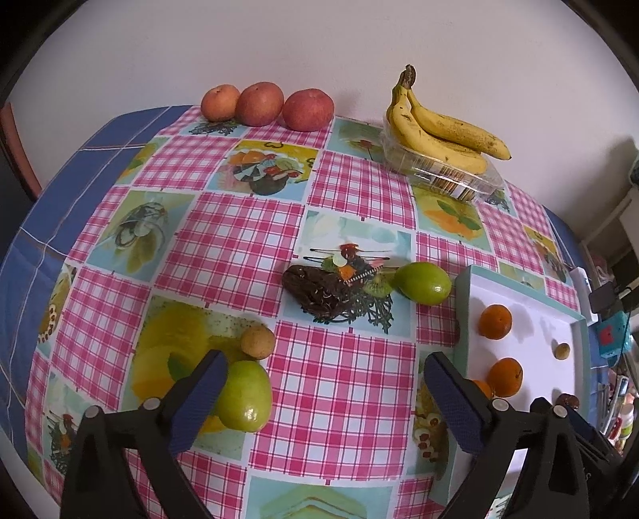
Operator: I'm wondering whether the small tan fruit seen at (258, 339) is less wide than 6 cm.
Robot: yes
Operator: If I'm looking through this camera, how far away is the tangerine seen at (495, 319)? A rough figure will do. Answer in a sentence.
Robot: The camera is separated from the tangerine seen at (495, 319) by 8 in.
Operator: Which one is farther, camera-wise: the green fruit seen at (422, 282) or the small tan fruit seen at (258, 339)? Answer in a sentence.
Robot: As for the green fruit seen at (422, 282) and the small tan fruit seen at (258, 339), the farther away is the green fruit.
